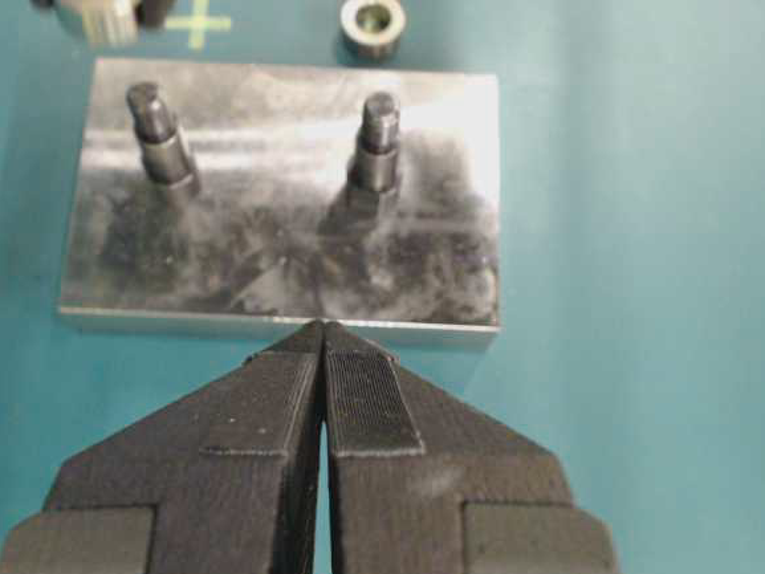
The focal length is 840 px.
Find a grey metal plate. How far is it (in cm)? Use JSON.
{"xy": [247, 259], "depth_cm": 28.8}
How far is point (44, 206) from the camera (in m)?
0.316
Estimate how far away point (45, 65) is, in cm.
33.6
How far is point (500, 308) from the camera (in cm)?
30.5
